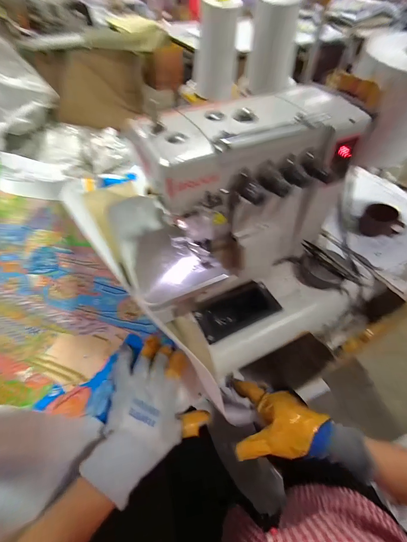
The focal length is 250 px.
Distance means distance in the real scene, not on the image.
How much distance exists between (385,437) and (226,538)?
969 millimetres

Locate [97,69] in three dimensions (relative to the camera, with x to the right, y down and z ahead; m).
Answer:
(-0.893, -1.694, 2.091)

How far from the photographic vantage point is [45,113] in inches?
79.48

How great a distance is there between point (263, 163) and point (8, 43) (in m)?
2.464

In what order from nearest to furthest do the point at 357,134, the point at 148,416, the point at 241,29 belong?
the point at 148,416 < the point at 357,134 < the point at 241,29

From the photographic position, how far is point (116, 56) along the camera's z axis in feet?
6.732

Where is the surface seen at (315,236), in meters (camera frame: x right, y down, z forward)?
(0.212, -0.065, 0.471)

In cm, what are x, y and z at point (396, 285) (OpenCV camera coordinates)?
(34.4, 2.6, 44.4)

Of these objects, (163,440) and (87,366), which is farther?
(87,366)

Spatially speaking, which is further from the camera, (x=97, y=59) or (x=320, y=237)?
(x=97, y=59)

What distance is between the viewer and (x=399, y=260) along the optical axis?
473 millimetres

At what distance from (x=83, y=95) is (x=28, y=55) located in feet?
1.429

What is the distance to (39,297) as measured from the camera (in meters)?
0.425

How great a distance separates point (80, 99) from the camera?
2.203m

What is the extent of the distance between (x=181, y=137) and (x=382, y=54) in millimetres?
405

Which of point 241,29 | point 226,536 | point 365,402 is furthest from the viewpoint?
point 365,402

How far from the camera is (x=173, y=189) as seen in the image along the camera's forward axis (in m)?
0.268

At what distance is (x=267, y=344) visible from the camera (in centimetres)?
40.1

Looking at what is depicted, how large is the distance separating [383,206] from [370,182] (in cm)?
17.8

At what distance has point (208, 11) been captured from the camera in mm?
473

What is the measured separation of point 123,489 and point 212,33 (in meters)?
0.740

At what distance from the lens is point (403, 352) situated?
1260 millimetres
